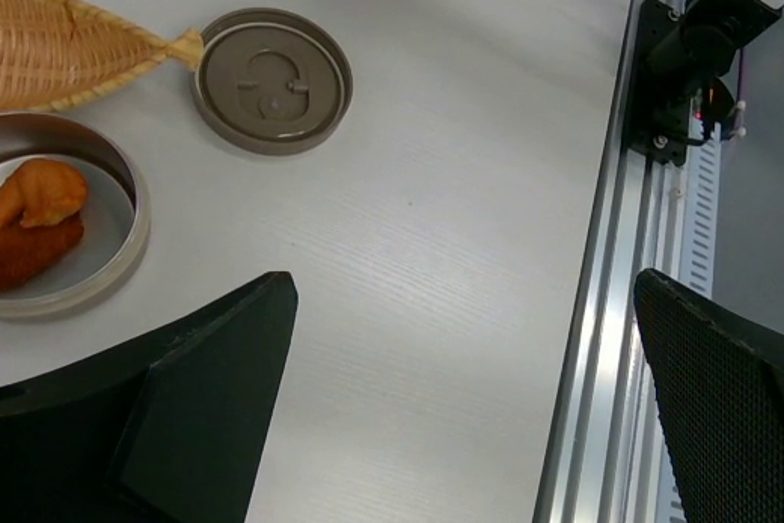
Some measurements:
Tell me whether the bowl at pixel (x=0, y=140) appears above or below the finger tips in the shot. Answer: The bowl at pixel (x=0, y=140) appears above the finger tips in the shot.
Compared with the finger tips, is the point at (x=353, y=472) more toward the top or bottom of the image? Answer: The point at (x=353, y=472) is nearer the bottom of the image than the finger tips.
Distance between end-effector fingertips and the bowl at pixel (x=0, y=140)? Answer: Straight-line range from the fingertips to the bowl at pixel (x=0, y=140): 335 millimeters.
